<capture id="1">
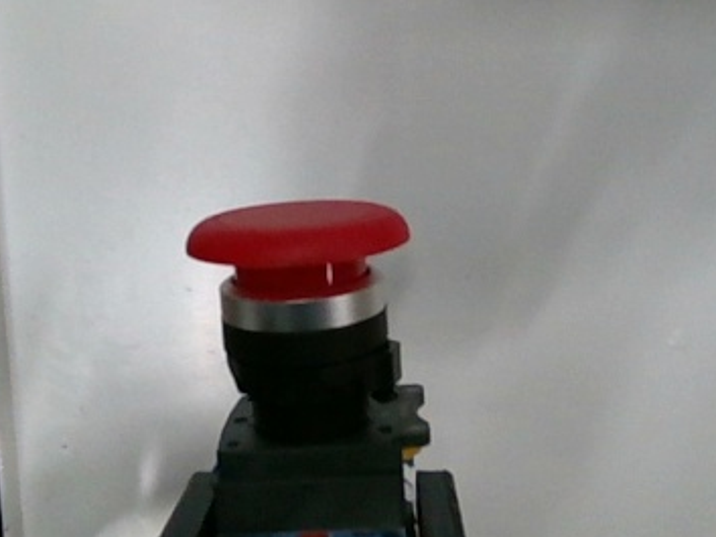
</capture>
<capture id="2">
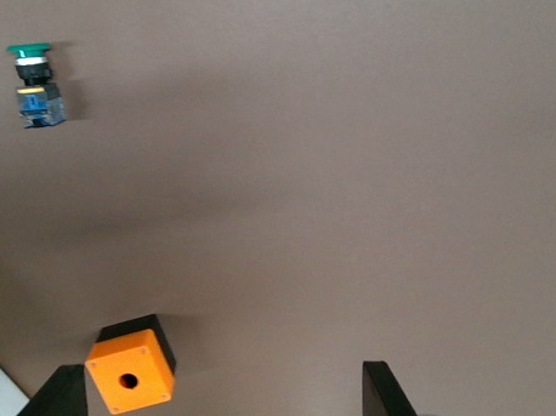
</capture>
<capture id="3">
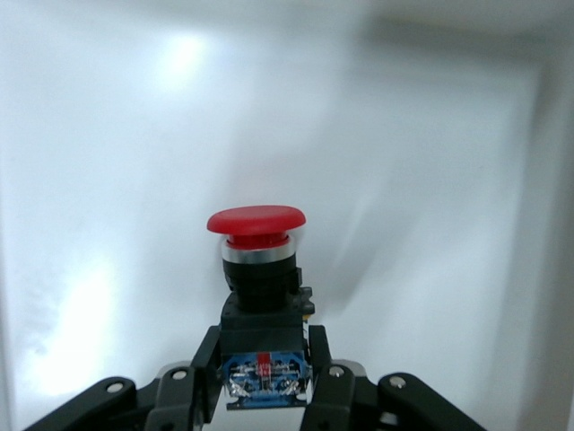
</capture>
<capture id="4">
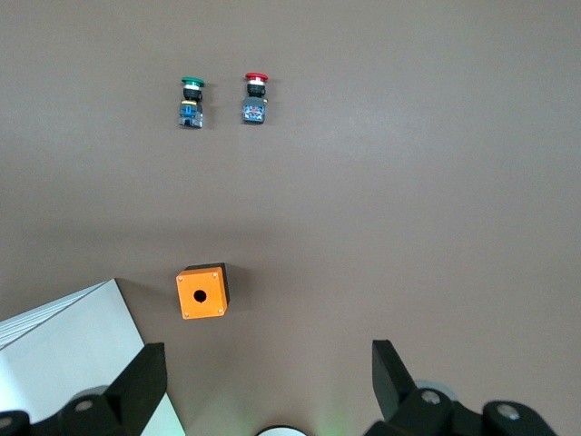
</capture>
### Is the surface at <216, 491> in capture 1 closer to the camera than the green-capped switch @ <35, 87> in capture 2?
Yes.

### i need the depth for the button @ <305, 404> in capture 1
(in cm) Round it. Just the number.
14

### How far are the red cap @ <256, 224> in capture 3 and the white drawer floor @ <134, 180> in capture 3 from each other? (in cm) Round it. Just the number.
9

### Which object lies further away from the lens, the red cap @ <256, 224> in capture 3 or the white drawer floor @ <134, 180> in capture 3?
white drawer floor

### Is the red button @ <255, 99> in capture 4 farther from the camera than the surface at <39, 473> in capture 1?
Yes.

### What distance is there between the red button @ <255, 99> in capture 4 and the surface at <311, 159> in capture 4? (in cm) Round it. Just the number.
14

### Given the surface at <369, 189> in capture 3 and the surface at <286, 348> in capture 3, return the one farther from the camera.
surface at <369, 189> in capture 3

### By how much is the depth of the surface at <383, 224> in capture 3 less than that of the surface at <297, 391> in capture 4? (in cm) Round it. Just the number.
49

